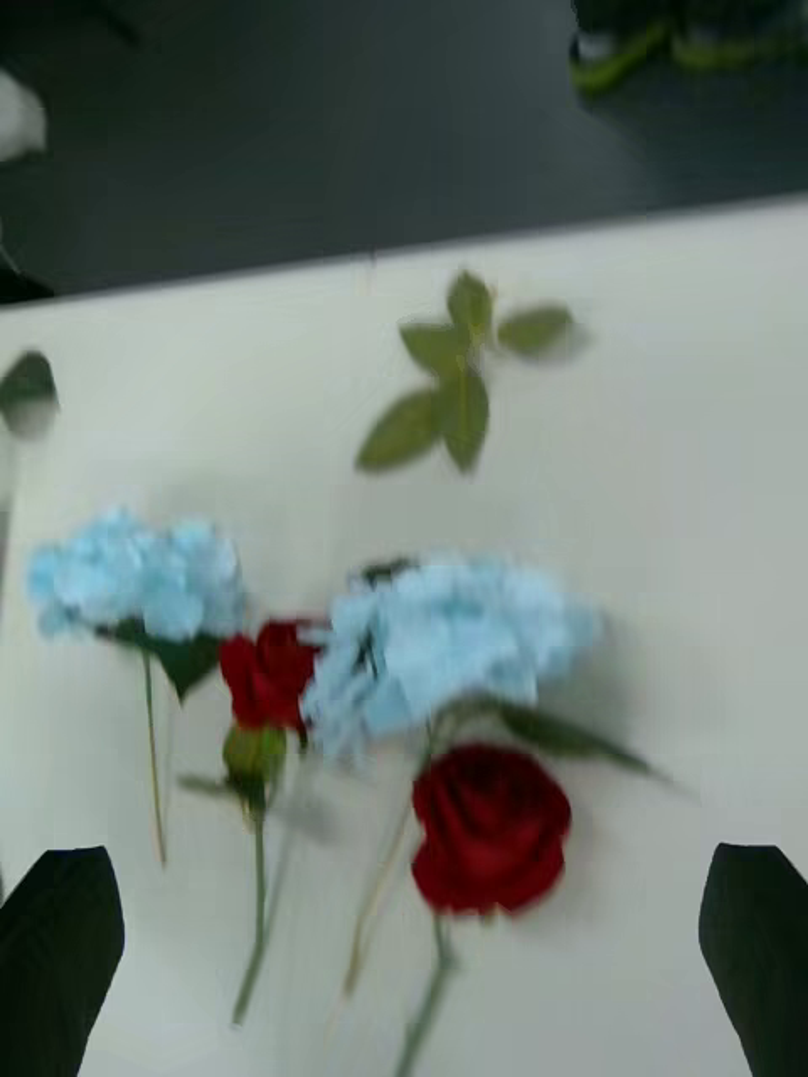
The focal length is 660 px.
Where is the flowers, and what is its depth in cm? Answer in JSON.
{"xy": [457, 379], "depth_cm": 40.5}
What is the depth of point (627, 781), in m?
0.353
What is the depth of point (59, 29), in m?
1.882
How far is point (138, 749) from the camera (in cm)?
55.2
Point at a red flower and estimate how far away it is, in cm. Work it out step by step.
Location: (492, 828)
Endpoints: (491, 746), (491, 914)
Apparent span = 914 - 746 = 168 px
Real span ≈ 8.3 cm
Depth = focal length * real span / apparent span = 660 * 8.3 / 168 = 32.6 cm
